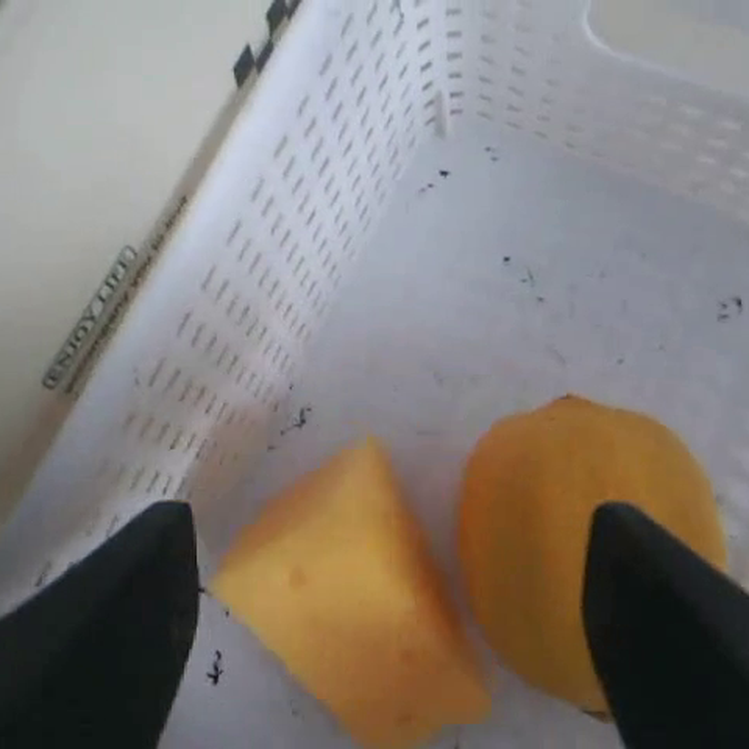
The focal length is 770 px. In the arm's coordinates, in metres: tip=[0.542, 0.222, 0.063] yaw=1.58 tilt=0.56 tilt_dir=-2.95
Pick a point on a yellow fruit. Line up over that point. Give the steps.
Yellow fruit: at (331, 576)
Going straight down, the gripper lands at: (409, 531)
Gap right in the picture ≈ -0.016 m
Gap up in the picture ≈ -0.010 m
Picture right, in the arm's axes = (cos(yaw), sin(yaw)) = (cos(1.58), sin(1.58)) = (-0.009, 1.000)
Picture up, in the arm's axes = (-sin(yaw), cos(yaw)) = (-1.000, -0.009)
Move = gap right × picture right + gap up × picture up = -0.016 × (-0.009, 1.000) + (-0.010) × (-1.000, -0.009) = (0.010, -0.016) m
Target = tip + move = (0.542, 0.222) + (0.010, -0.016) = (0.552, 0.206) m
Distance to move = √(0.010² + (-0.016)²) = 0.019 m
Lined up to begin with (within 0.02 m)? 0.019 < 0.02, so yes
